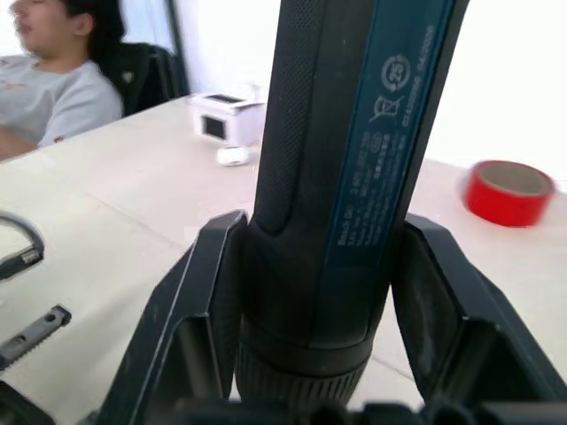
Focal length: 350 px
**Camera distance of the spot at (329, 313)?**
3.1 inches.

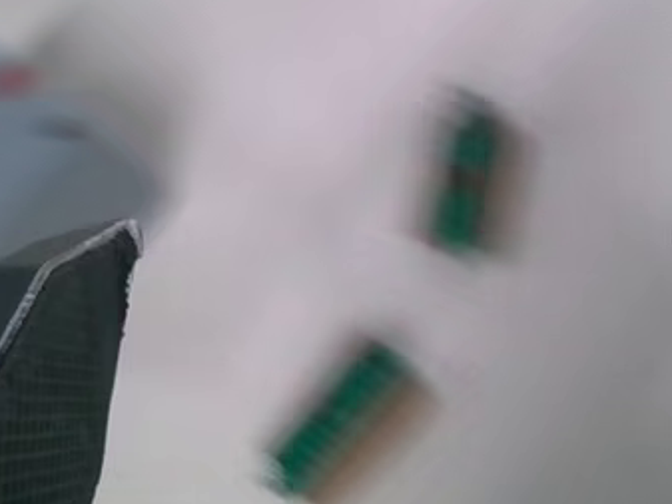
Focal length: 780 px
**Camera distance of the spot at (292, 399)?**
8.3 inches.

